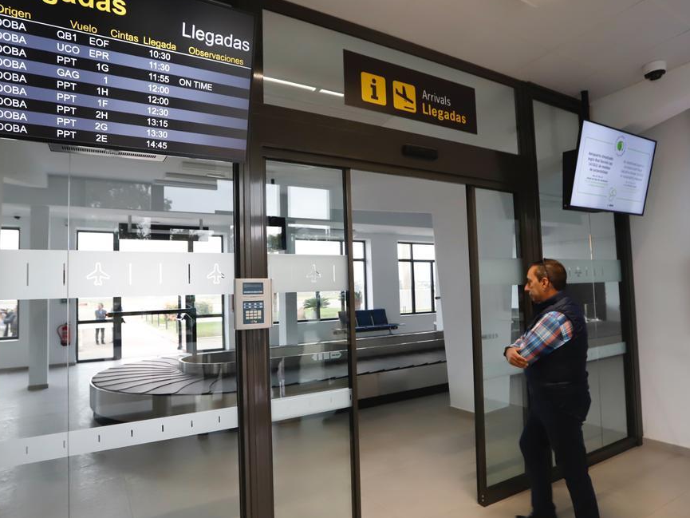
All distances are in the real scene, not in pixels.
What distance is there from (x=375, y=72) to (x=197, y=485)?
2.76 m

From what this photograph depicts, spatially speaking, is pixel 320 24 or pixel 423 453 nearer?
pixel 320 24

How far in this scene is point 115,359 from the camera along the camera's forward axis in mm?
2084

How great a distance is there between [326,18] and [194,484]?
2855mm

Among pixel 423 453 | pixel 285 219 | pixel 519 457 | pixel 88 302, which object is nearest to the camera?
pixel 88 302

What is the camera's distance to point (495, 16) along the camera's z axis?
299cm

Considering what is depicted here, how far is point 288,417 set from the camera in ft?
8.26

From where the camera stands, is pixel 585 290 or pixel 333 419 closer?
pixel 333 419

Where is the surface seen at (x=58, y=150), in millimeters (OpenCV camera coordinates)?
(-1314, -497, 1957)

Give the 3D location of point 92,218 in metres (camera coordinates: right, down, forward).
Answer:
(-1.19, -0.19, 2.01)

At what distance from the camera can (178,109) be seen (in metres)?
2.01

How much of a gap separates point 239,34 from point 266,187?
0.79 meters

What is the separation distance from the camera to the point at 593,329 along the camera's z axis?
436 cm

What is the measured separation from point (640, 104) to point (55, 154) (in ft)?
15.7

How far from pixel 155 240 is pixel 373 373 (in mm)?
4548

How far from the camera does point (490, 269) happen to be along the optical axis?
360 centimetres

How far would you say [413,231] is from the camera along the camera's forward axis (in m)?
12.4

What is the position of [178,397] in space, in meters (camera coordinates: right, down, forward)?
(-0.87, 0.72, 2.23)

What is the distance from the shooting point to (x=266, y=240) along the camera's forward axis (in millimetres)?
2477

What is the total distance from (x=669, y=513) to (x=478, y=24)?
146 inches

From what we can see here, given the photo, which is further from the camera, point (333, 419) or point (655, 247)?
point (655, 247)

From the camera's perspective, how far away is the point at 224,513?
2339 mm

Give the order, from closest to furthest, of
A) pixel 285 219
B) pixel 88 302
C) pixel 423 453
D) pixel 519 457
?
1. pixel 88 302
2. pixel 285 219
3. pixel 519 457
4. pixel 423 453
